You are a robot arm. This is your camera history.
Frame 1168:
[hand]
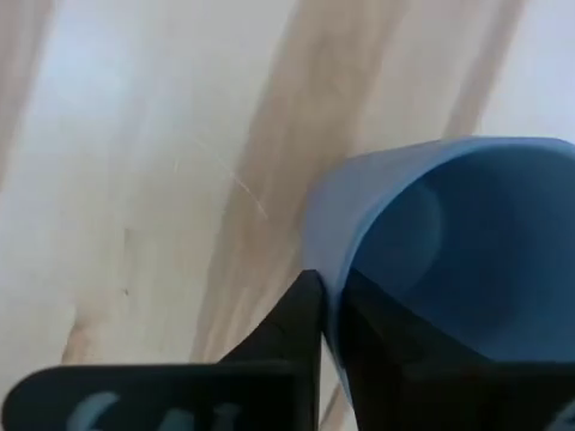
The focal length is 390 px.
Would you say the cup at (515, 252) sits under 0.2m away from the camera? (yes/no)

yes

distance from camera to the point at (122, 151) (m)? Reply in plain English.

Roughly 0.162m.

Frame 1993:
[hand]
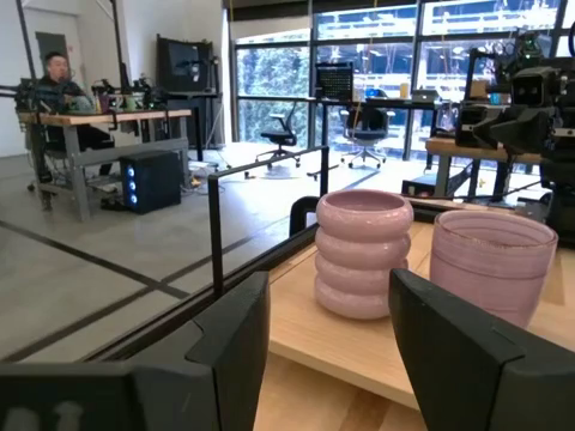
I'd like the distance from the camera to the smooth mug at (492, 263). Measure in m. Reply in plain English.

Close to 0.272m.

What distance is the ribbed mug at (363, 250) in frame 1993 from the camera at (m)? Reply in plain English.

The camera is 0.329m from the ribbed mug at (363, 250) in frame 1993.

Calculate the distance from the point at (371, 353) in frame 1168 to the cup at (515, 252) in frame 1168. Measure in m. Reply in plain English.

Best guess: 0.100m.

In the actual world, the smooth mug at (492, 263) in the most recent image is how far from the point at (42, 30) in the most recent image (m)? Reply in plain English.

5.081m

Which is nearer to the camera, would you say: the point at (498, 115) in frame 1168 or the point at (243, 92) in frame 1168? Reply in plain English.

The point at (243, 92) in frame 1168, I think.

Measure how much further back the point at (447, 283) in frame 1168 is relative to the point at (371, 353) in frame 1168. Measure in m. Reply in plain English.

0.094m, approximately.

